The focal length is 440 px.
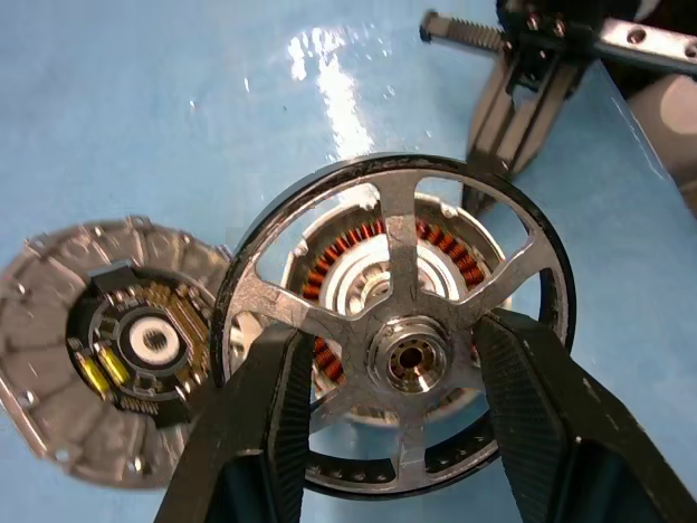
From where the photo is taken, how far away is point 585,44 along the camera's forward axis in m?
0.157

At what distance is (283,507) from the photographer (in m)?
0.070

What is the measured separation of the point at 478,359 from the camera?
0.100m

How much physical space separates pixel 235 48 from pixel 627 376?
0.304 metres

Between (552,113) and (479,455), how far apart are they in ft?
0.447

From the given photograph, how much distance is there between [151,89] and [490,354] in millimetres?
307

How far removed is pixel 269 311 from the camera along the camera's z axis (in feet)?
0.306

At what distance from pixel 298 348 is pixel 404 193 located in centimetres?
3.8

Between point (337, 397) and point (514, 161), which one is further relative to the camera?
point (514, 161)

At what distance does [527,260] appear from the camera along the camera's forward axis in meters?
0.098

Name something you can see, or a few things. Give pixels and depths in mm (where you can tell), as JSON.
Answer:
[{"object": "flat silver spoked rotor", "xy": [401, 357], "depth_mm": 99}, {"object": "grey striped lid", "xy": [49, 291]}]

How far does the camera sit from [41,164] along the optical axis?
0.290 m

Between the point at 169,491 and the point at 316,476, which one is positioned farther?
the point at 316,476

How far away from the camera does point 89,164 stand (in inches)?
11.20

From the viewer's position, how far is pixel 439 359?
0.099 m

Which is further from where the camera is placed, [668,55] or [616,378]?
[616,378]

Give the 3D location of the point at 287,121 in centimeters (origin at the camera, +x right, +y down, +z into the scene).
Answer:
(-3.7, -8.6, 27.0)

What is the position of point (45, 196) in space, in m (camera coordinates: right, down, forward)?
(-0.193, -0.042, 0.277)
